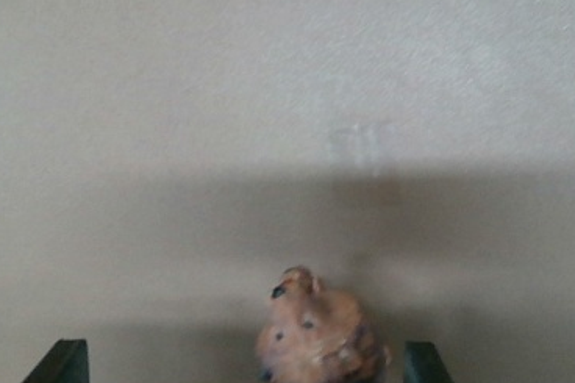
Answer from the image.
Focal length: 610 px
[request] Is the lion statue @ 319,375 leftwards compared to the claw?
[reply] No.
